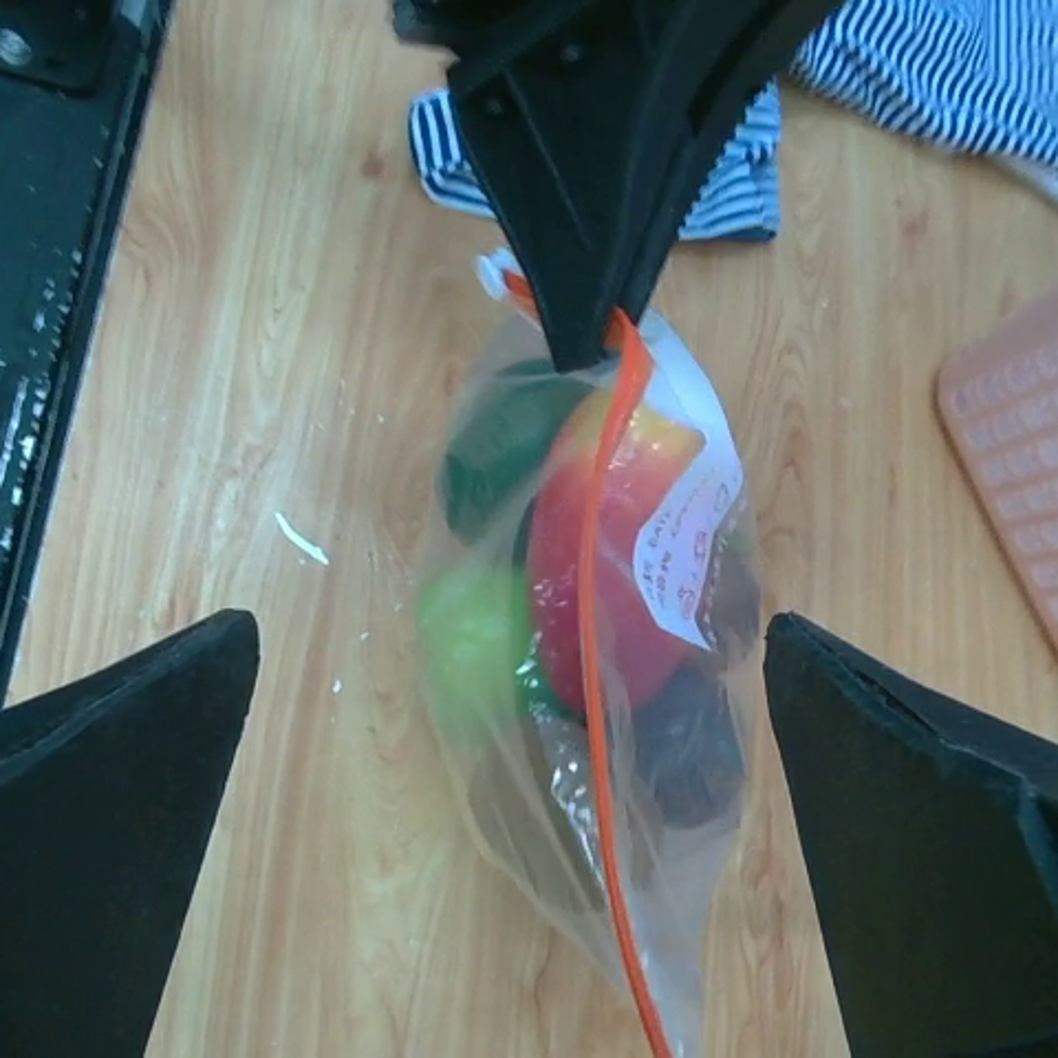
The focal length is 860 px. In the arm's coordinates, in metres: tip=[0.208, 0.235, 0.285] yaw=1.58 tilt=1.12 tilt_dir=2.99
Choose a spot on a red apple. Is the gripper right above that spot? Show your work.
Red apple: at (607, 541)
Spot straight below the gripper: (355, 689)
Error right in the picture ≈ 0.047 m
Error up in the picture ≈ 0.034 m
Picture right, in the arm's axes = (cos(yaw), sin(yaw)) = (cos(1.58), sin(1.58)) = (-0.009, 1.000)
Picture up, in the arm's axes = (-sin(yaw), cos(yaw)) = (-1.000, -0.009)
Move = error right × picture right + error up × picture up = 0.047 × (-0.009, 1.000) + 0.034 × (-1.000, -0.009) = (-0.034, 0.047) m
New position = tip + move = (0.208, 0.235) + (-0.034, 0.047) = (0.174, 0.282) m
Distance to move = √((-0.034)² + 0.047²) = 0.058 m
Lined up (within 0.02 m)? 0.058 ≥ 0.02, so no
